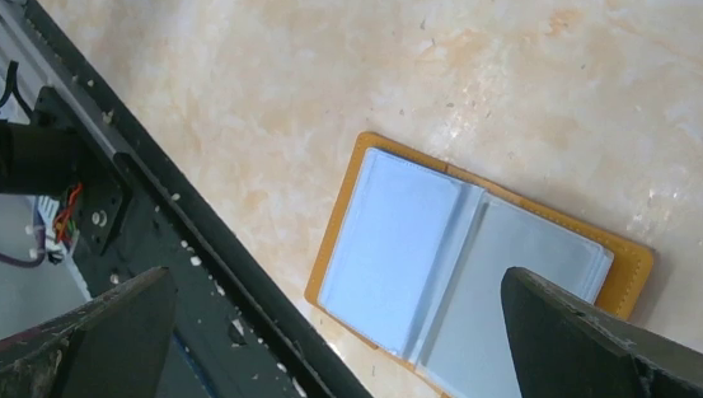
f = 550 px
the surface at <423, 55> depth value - 285mm
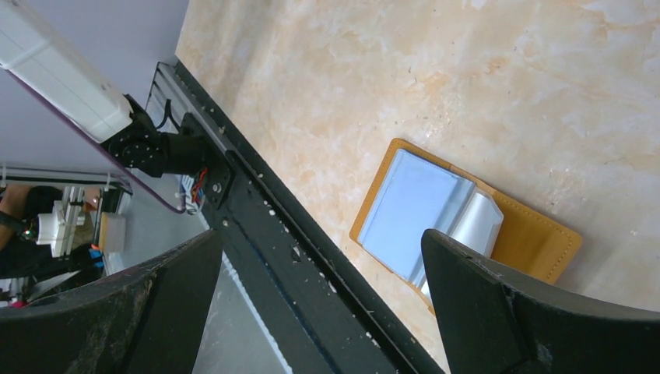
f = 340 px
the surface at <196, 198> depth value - 542mm
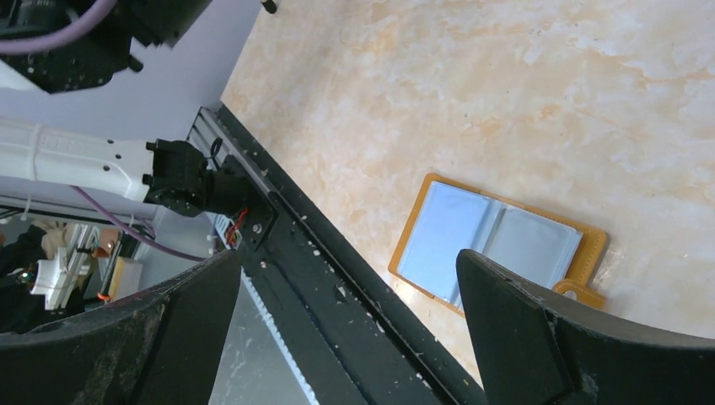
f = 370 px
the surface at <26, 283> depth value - 1177mm
